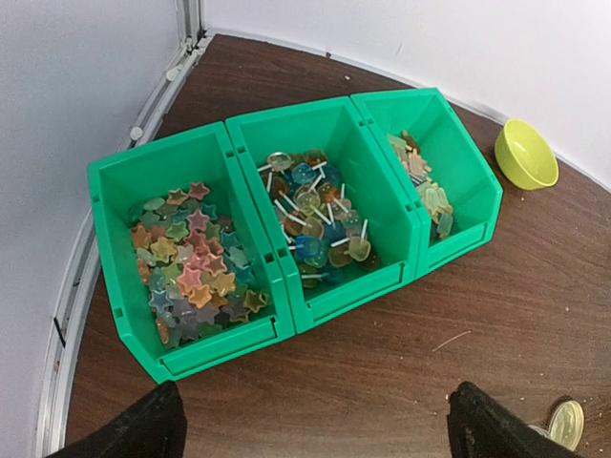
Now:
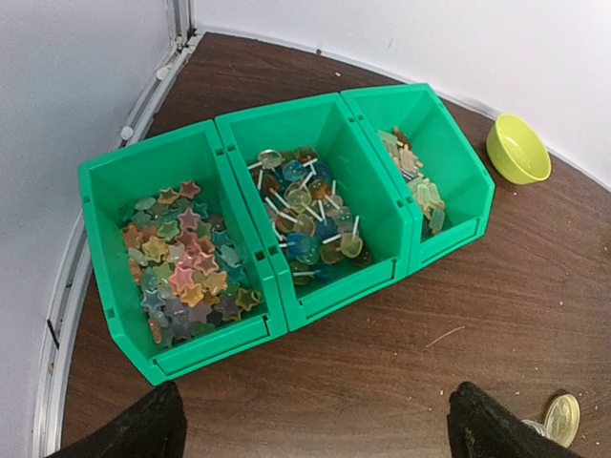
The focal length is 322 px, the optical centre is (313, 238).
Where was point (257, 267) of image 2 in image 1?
[266, 269]
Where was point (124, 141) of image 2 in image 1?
[133, 142]
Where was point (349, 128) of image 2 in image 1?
[359, 132]
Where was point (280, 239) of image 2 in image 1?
[288, 242]
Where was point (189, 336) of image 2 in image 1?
[196, 337]
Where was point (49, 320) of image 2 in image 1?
[55, 318]
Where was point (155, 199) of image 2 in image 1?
[164, 200]
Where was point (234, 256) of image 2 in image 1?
[242, 257]
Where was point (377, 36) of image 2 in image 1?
[386, 40]
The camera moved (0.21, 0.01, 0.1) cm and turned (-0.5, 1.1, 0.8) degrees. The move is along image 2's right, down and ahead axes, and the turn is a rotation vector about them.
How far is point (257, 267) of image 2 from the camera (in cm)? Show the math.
Match in image 1: (266, 269)
Lens distortion: small
Corrected for the turn = (266, 269) rotated by (0.5, -1.1, -0.8) degrees = (260, 267)
Shift in x = 260 - 257 = 3 px, too small to triangulate
Depth by eye ≈ 21.6 cm
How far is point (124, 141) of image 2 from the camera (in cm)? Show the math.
Match in image 1: (133, 142)
Lens distortion: too large to triangulate
Depth by eye ≈ 35.5 cm
